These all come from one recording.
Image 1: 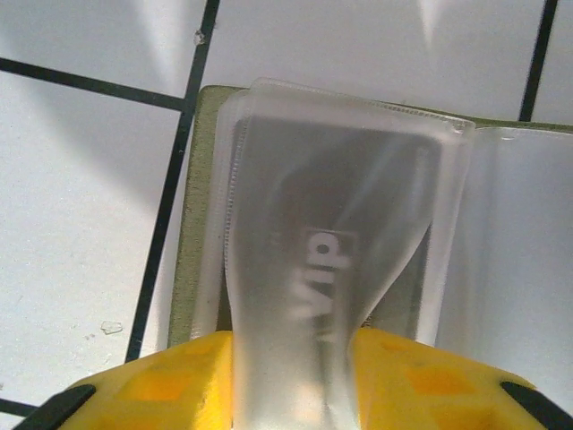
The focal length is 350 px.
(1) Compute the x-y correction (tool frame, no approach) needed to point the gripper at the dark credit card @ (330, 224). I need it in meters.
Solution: 0.009 m right, then 0.030 m up.
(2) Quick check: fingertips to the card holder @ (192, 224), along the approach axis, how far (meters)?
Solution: About 0.024 m.
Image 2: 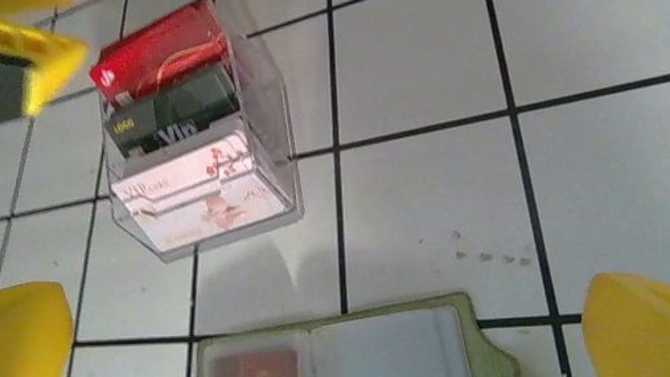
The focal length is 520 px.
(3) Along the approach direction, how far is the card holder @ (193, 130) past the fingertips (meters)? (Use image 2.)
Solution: About 0.204 m.
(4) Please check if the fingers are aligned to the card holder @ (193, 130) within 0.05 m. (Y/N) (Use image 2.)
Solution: N.
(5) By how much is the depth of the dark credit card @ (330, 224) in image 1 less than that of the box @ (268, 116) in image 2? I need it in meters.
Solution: 0.219 m.
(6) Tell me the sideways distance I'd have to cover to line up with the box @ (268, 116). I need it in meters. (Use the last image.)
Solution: 0.028 m left.
